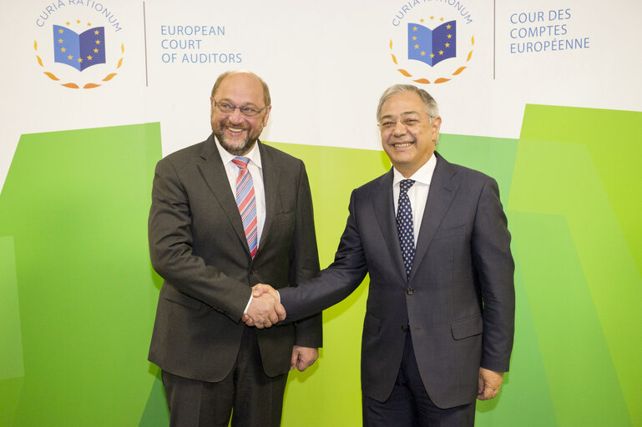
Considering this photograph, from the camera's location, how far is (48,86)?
334 centimetres

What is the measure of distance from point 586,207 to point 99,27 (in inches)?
125

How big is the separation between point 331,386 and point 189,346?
5.00ft

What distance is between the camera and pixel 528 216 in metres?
3.30

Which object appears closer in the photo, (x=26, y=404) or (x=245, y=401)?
(x=245, y=401)

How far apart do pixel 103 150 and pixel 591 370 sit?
332 cm

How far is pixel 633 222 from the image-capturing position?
318 cm

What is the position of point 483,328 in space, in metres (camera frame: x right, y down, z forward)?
(0.68, 0.48, 2.23)

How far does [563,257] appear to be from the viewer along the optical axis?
129 inches

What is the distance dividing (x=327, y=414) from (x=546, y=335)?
1505 millimetres

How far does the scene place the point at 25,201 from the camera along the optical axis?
3.35 m

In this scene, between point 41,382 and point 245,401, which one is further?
point 41,382

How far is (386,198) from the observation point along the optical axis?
235 cm

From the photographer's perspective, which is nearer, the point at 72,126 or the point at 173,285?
the point at 173,285

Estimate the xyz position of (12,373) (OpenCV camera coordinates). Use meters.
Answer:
(-1.95, 1.01, 3.39)

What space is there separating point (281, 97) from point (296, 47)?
0.34 metres

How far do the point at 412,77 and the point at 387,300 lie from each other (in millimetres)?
1698

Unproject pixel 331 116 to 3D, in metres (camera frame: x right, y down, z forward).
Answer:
(0.07, -0.64, 3.50)

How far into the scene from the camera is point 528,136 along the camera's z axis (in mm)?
3266

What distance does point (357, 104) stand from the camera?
347cm

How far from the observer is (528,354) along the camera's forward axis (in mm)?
3355
